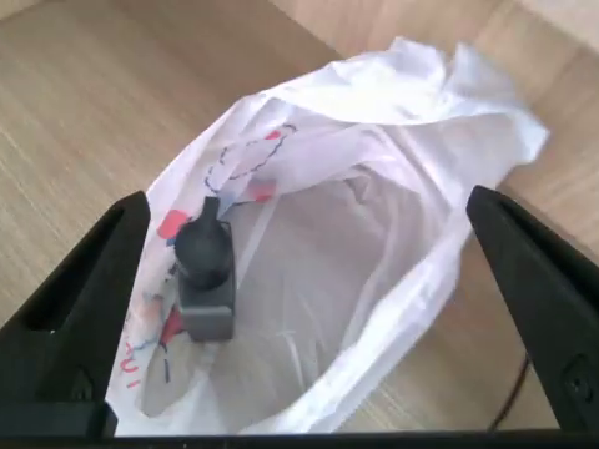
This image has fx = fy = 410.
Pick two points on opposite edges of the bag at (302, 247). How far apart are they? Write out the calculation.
True size ≈ 20.4 cm
Edges: (190, 145), (411, 346)
Size in pixels = √((411 − 190)² + (346 − 145)²) = 299 px
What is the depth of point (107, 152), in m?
0.399
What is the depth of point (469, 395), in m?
0.332
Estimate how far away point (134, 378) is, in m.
0.299
